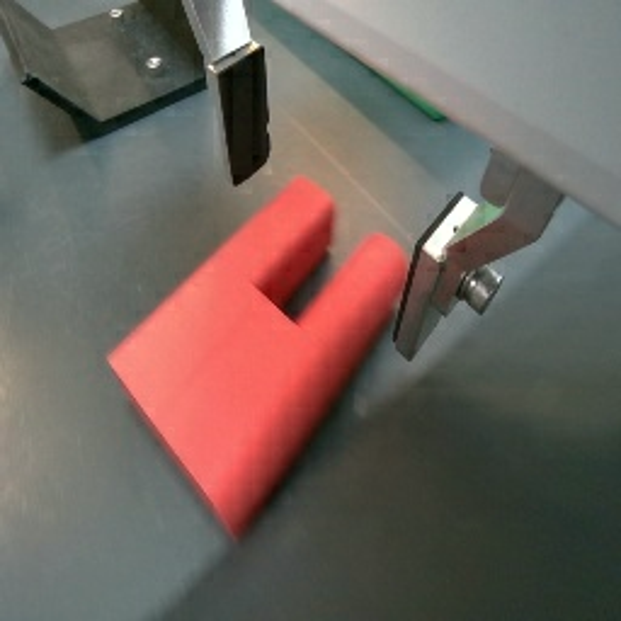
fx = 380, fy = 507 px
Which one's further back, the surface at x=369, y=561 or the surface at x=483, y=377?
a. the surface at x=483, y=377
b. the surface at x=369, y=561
a.
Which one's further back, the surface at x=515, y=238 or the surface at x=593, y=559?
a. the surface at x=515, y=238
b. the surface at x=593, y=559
b.
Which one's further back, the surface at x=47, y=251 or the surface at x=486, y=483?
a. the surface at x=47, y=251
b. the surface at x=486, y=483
a.
